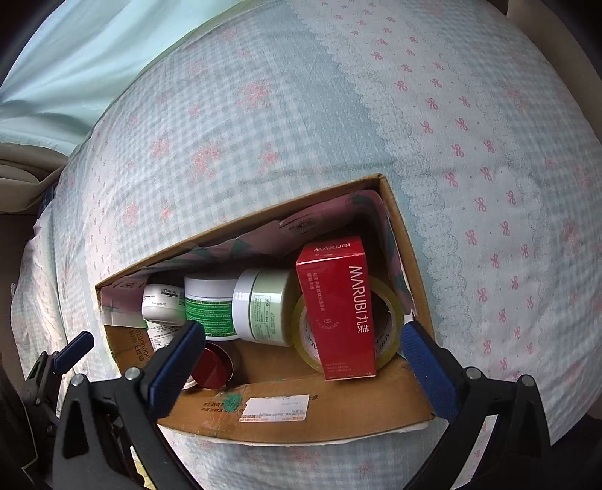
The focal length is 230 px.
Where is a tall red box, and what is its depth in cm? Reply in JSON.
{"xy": [331, 269], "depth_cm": 13.3}
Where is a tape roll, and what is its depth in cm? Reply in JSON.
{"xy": [387, 325], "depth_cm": 17.6}
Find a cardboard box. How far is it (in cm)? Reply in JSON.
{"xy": [350, 409], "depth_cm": 15.0}
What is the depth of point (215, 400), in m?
0.211
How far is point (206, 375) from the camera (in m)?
0.215
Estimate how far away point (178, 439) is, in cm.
28.8
